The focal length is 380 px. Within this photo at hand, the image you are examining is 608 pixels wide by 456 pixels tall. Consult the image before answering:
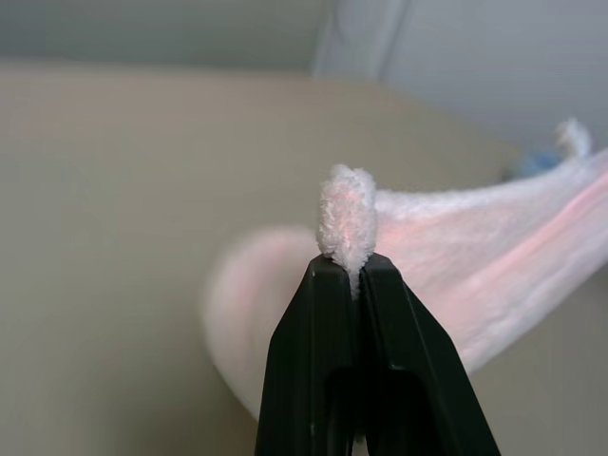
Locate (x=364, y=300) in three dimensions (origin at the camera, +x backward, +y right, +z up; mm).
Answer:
(-73, 12, -14)

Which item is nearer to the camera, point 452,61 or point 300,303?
point 300,303

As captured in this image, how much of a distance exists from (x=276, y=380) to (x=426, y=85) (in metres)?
0.93

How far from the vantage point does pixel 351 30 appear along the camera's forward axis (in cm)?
93.6

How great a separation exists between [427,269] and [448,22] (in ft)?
2.92

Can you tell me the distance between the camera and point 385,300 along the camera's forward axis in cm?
7.0

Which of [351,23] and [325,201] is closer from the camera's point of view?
[325,201]

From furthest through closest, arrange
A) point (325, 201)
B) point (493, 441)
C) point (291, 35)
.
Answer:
1. point (291, 35)
2. point (325, 201)
3. point (493, 441)

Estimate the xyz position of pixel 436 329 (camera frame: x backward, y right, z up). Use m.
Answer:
(-0.066, 0.023, -0.018)

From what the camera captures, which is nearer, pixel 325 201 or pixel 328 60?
pixel 325 201

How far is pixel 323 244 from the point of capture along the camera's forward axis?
85 mm

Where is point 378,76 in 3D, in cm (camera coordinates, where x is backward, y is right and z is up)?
(-93.0, 18.4, 38.0)

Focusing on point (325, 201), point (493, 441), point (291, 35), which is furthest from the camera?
point (291, 35)

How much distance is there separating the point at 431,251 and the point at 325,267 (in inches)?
1.87

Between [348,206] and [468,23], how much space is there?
912mm

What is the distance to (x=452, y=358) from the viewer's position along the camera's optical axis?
0.06 metres

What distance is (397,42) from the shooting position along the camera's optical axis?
2.876 ft

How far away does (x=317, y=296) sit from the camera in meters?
0.07

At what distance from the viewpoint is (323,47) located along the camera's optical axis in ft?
3.04

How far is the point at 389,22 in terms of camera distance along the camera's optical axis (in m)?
0.87

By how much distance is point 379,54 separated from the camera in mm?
912

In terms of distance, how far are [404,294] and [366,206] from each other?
0.080 feet
